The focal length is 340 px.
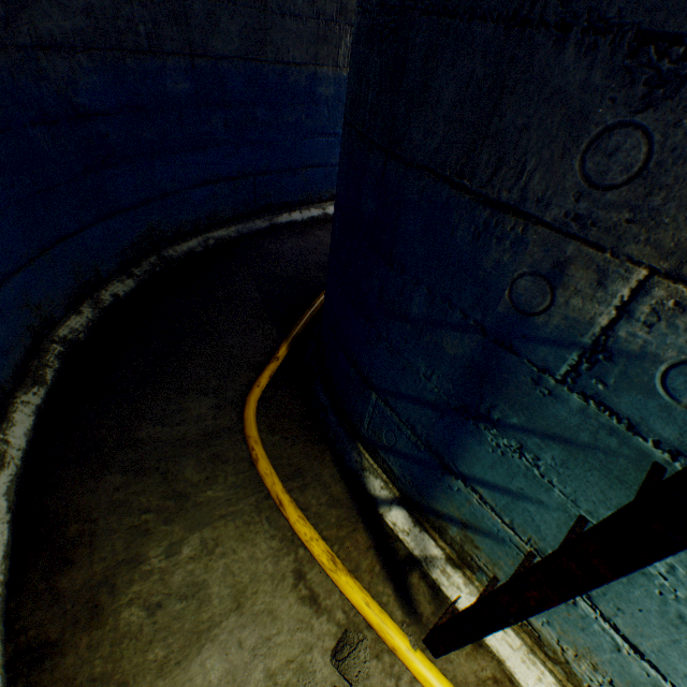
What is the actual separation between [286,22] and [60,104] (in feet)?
7.04

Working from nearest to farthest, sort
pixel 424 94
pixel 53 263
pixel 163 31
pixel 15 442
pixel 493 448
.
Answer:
1. pixel 424 94
2. pixel 493 448
3. pixel 15 442
4. pixel 53 263
5. pixel 163 31

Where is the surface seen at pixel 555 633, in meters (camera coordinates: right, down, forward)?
(0.78, 1.06, 1.26)

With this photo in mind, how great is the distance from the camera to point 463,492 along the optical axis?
1.38 m

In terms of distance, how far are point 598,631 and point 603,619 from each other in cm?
7

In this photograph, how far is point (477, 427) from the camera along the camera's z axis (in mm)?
1197

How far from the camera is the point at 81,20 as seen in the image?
2078 millimetres

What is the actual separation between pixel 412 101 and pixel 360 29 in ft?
1.66

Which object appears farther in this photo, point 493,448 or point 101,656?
point 101,656

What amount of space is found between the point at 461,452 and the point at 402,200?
940 millimetres

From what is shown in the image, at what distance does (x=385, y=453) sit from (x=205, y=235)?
3.02m

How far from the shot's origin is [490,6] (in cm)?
76

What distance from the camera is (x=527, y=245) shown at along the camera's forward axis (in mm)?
855

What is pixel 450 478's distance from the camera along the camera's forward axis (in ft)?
4.61

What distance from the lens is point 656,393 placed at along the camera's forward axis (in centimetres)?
76

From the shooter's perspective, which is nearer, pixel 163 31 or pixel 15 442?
pixel 15 442

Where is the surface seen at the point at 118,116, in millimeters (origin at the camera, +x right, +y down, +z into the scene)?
(-1618, -1633, 2471)

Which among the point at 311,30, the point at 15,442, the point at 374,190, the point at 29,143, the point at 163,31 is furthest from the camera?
the point at 311,30

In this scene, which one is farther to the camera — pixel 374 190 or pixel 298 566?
pixel 298 566

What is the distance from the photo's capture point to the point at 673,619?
0.91m

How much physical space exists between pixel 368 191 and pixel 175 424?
67.7 inches

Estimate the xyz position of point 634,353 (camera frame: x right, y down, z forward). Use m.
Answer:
(0.65, 0.02, 0.76)

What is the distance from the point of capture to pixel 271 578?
1.56 metres
